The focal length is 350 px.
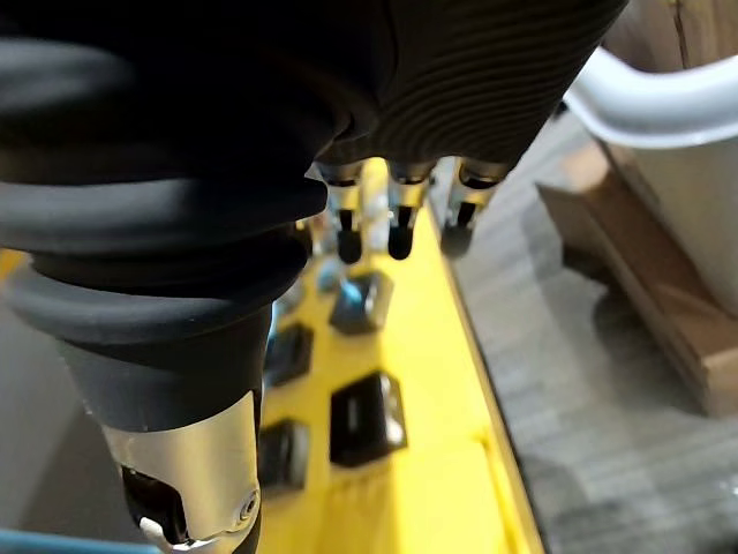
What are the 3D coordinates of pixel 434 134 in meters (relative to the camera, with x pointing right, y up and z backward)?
(0.015, 0.034, -0.076)

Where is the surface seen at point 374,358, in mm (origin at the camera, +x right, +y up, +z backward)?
(16, -112, -585)

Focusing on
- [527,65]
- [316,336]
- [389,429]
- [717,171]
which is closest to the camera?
[527,65]

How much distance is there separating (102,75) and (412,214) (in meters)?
0.117

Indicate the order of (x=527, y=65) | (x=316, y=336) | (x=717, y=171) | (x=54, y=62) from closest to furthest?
(x=54, y=62) < (x=527, y=65) < (x=717, y=171) < (x=316, y=336)

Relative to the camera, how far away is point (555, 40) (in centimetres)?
5.3

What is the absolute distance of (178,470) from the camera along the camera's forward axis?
6.5 cm

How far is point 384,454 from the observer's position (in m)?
0.468

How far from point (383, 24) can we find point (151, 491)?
8.8 centimetres

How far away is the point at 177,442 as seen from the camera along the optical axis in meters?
0.063

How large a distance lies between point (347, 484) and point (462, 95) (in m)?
0.525

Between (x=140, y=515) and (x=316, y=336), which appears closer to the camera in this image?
(x=140, y=515)

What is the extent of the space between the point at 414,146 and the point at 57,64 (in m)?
0.063

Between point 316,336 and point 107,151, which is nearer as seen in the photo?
point 107,151

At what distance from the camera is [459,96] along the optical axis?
65 mm

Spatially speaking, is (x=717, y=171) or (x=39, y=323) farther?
(x=717, y=171)

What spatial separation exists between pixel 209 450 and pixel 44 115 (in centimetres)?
5.9

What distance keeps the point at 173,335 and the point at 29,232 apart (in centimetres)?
2.2

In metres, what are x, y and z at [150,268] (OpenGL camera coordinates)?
(-0.031, 0.003, -0.050)

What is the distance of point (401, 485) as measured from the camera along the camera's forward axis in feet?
1.456

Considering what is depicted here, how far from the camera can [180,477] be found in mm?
66

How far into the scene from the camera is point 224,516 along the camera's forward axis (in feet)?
0.245

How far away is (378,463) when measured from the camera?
0.479 metres
